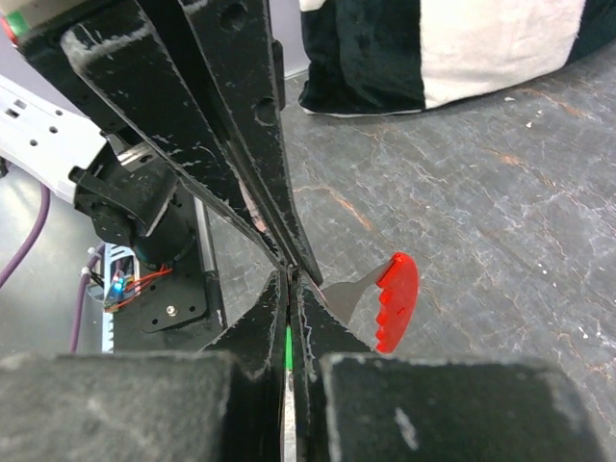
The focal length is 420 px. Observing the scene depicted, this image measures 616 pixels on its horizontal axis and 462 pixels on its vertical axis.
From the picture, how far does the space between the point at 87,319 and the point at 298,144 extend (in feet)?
1.03

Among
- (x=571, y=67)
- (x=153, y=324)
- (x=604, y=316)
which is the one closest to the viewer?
(x=604, y=316)

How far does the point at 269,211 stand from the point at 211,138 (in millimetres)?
35

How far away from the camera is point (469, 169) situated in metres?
0.45

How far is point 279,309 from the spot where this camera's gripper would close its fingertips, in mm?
46

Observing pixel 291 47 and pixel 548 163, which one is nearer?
pixel 548 163

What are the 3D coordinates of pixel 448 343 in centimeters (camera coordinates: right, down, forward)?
(11.8, 9.5, 35.4)

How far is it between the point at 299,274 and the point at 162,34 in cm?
8.1

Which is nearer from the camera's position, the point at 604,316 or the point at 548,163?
the point at 604,316

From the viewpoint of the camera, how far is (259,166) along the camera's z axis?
14.0cm

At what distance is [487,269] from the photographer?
0.38 m

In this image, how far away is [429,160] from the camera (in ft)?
1.53

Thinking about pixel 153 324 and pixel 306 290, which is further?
pixel 153 324

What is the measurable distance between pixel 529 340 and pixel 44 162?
1.369ft

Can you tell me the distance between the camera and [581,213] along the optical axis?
39.7cm

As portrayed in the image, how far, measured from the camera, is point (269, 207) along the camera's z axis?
15.0 centimetres

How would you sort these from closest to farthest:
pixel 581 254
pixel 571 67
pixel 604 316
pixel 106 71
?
pixel 106 71 → pixel 604 316 → pixel 581 254 → pixel 571 67

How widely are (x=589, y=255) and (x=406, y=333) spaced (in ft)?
0.58

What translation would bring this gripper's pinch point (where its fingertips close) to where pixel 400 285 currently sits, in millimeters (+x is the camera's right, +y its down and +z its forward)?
(55, 11, 68)

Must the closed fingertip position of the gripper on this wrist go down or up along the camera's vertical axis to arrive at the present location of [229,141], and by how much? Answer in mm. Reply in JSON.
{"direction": "up", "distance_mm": 46}

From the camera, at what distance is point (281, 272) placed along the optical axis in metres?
0.14

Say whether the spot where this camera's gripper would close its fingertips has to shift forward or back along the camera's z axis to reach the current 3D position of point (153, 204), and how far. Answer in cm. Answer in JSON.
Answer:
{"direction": "forward", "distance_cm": 20.9}

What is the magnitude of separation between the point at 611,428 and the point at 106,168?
432mm

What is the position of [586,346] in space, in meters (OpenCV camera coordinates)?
(0.220, 0.091, 0.333)

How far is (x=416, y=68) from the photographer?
46.1 centimetres

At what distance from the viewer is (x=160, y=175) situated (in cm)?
36.2

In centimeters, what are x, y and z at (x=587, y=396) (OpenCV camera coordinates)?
(20.8, 12.3, 31.4)
